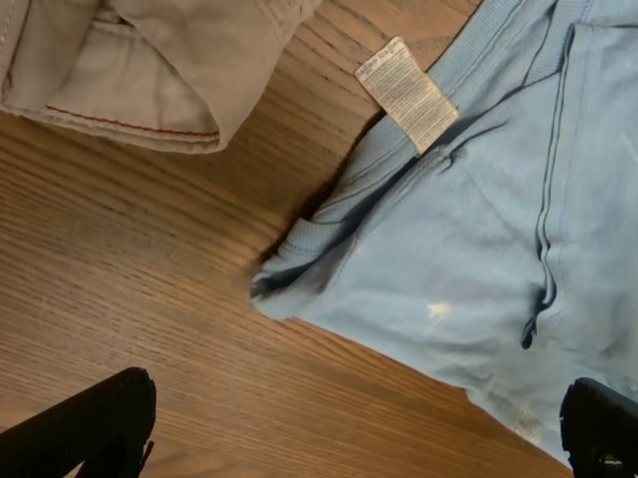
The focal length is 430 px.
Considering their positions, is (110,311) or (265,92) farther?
(110,311)

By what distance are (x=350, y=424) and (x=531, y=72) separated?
0.231 m

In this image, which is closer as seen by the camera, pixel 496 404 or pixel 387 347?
pixel 387 347

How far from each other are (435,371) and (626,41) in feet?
0.681

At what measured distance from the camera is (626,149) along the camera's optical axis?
21.2cm

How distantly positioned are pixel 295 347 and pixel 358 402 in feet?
0.200

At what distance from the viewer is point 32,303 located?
0.727 feet

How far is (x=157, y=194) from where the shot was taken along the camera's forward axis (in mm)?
207

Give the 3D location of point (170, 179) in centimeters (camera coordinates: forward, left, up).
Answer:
(20.5, 6.7, 2.7)

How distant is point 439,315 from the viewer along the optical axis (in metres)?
0.248

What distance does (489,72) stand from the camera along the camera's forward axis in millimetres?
197

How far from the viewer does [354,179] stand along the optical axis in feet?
0.673

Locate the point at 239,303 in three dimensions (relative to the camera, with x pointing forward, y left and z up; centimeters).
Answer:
(23.5, 4.1, -3.4)

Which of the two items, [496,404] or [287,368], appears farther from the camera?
[496,404]

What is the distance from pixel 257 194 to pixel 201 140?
0.061m

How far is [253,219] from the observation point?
8.53 inches

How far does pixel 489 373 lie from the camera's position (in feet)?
0.900
